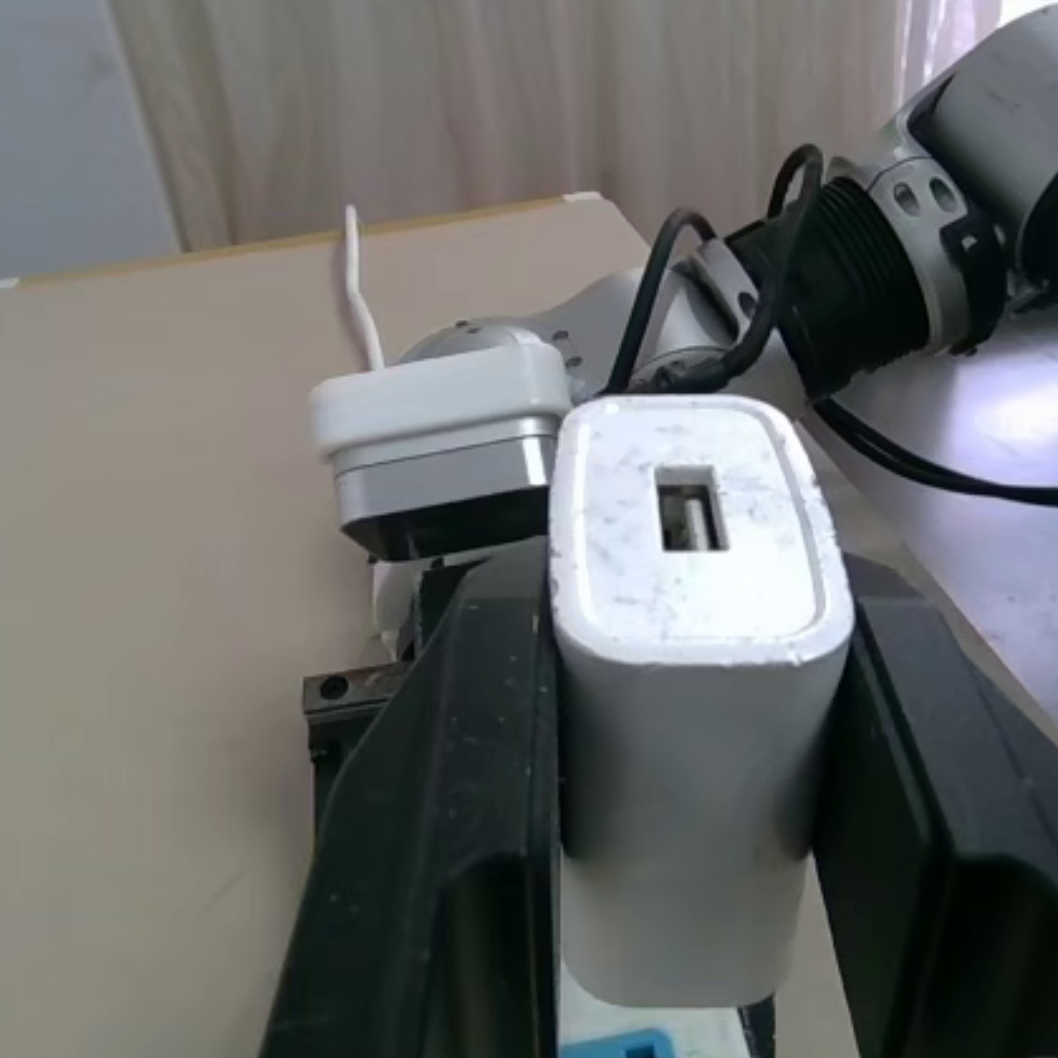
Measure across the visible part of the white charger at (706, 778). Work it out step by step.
Real span: about 5.9 cm
Edge pixels: (696, 398), (713, 1006)
Span in the image = sqrt((713 - 696)^2 + (1006 - 398)^2) = 608 px
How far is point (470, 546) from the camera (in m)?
0.196
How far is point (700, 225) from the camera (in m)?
0.292
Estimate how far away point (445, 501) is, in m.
0.177
